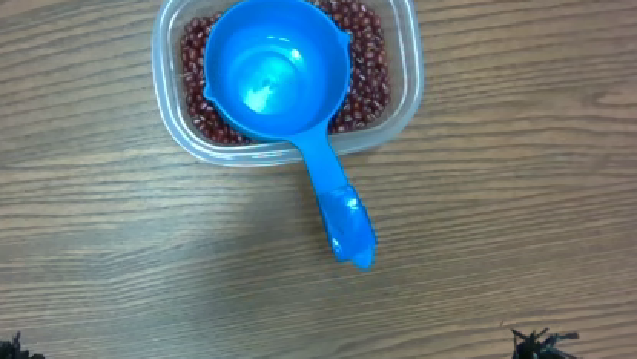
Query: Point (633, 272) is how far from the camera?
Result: Looks like 420 millimeters.
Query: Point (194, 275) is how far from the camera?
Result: Looks like 360 millimeters.
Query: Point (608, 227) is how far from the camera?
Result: Looks like 416 millimeters.
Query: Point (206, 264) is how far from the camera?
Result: Looks like 361 millimeters.
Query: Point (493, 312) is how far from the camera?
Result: Looks like 400 millimeters.
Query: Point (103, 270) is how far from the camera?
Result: Looks like 348 millimeters.
